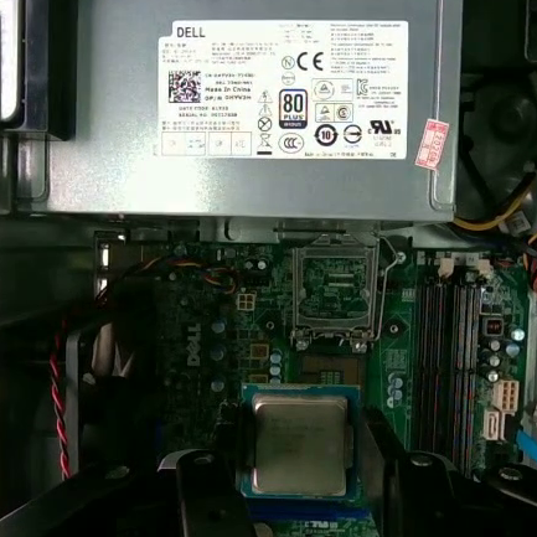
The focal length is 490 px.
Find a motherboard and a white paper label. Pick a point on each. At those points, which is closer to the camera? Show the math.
Motherboard: at (261, 336), depth ≈ 29.8 cm
White paper label: at (282, 87), depth ≈ 15.2 cm
Compare the depths: 15.2 < 29.8
Closer: white paper label
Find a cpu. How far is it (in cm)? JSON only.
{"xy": [298, 444], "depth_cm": 15.9}
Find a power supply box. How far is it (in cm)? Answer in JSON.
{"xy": [112, 87], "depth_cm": 15.3}
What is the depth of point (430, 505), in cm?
9.1
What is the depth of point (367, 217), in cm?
15.4
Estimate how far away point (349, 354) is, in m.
0.30
